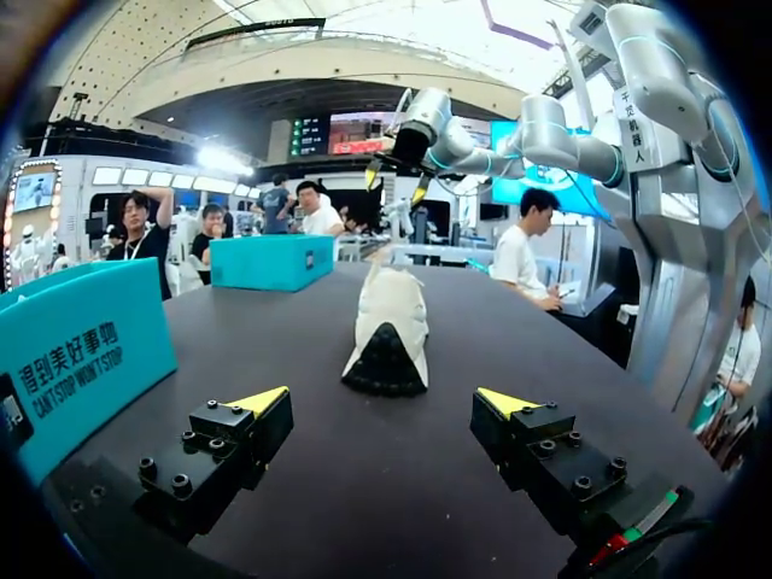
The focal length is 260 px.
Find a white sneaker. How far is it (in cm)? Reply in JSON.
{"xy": [387, 327], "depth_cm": 23.1}
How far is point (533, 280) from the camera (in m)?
1.264
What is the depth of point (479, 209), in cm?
569.9
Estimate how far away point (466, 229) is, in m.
6.031
